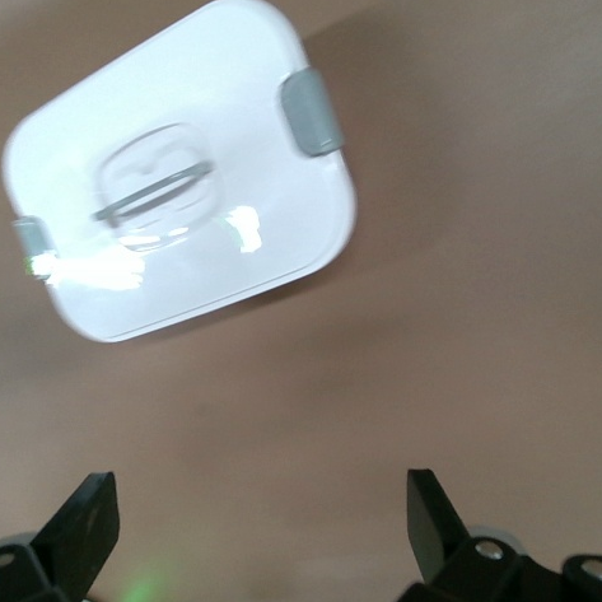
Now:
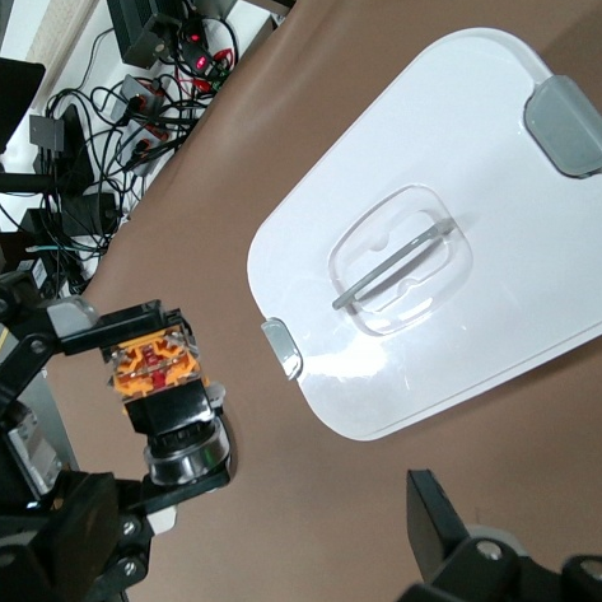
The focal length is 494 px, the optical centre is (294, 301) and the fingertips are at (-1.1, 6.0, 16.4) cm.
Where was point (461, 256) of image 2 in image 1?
[214, 196]
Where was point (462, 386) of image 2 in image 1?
[198, 303]
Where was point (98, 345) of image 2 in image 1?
out of view
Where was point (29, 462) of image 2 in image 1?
out of view
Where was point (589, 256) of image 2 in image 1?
[305, 217]
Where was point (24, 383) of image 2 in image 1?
out of view
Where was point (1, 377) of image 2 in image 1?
out of view
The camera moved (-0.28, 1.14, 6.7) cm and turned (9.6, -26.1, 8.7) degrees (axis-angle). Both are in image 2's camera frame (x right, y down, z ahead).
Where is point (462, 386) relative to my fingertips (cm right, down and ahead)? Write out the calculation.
Match in image 1: (198, 303)
Lens distortion: small
Without the rotation = (198, 303) rotated by (-9.6, 26.1, -8.7) degrees = (435, 386)
Parallax in x = 435 - 462 = -27 px
Pixels from centre = 435 - 294 = 141 px
Depth = (focal length × move right - pixels from centre × move ahead) / parallax = (494 × (-0.28) - 141 × 6.7) / (-27) = (-138.32 - 944.7) / (-27) = -1083.02 / (-27) = 40.1 cm
Right of the camera = (x - centre x) × depth / focal length = (462 - 294) × 40.1 / 494 = 13.6 cm
Down from the camera = (y - centre y) × depth / focal length = (386 - 301) × 40.1 / 494 = 6.9 cm
From the fingertips = (right, down, depth) - fingertips = (13.6, 6.9, 40.1) - (-1.1, 6.0, 16.4) = (14.7, 0.9, 23.7) cm
Between the fingers? no
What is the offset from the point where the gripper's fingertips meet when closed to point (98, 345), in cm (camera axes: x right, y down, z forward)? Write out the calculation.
Match in image 1: out of view, so can't triangulate
Depth by eye ≈ 18.2 cm
Right of the camera = (x - centre x) × depth / focal length = (98 - 294) × 18.2 / 494 = -7.2 cm
Down from the camera = (y - centre y) × depth / focal length = (345 - 301) × 18.2 / 494 = 1.6 cm
From the fingertips = (right, down, depth) - fingertips = (-7.2, 1.6, 18.2) - (-1.1, 6.0, 16.4) = (-6.1, -4.4, 1.8) cm
Between the fingers? no
